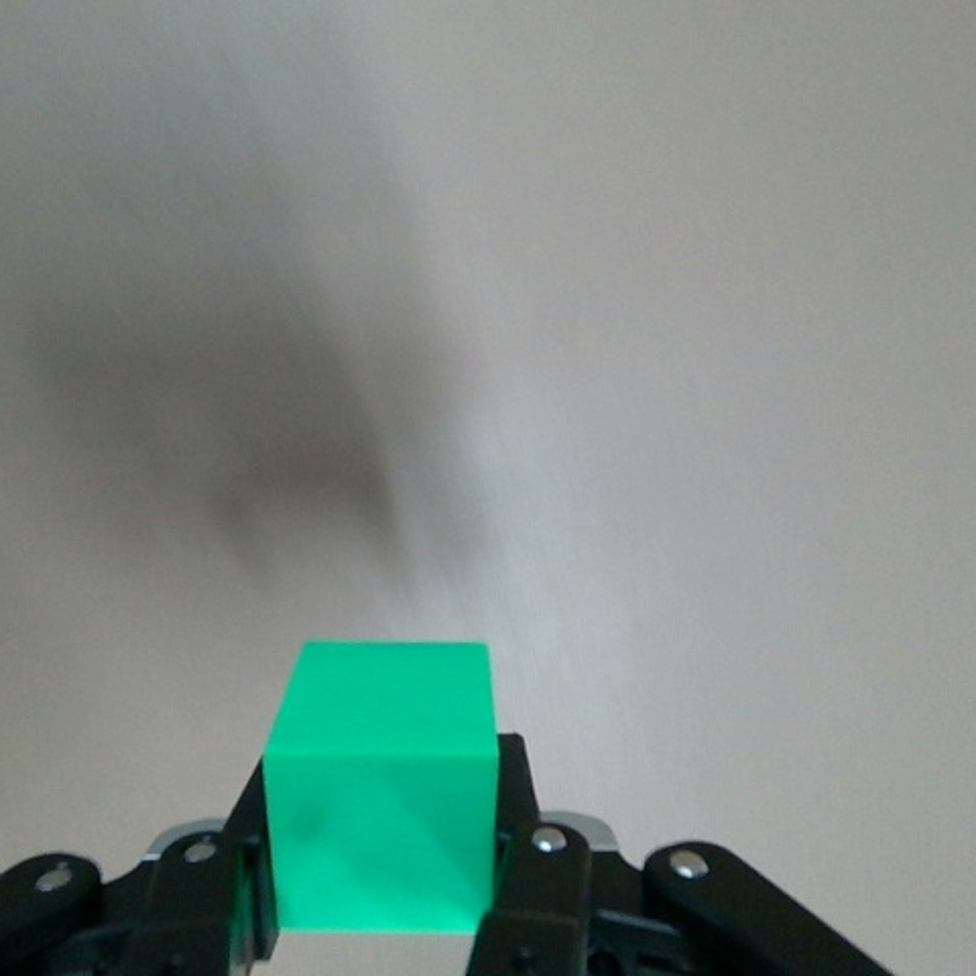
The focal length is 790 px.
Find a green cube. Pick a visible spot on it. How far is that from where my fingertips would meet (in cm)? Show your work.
Where the fingertips would meet: pixel (394, 777), depth ≈ 16.4 cm
Green cube: pixel (381, 785), depth ≈ 12.0 cm
Ahead = object depth - fingertip depth = 12.0 - 16.4 = -4.4 cm
Right of the fingertips ≈ 0.1 cm
Down from the fingertips ≈ -1.5 cm
Total distance = sqrt(ahead^2 + right^2 + down^2) = sqrt((-4.4)^2 + 0.1^2 + (-1.5)^2) = 4.6 cm
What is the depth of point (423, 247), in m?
0.244
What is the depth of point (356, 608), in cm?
25.4
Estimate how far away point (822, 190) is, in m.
0.250
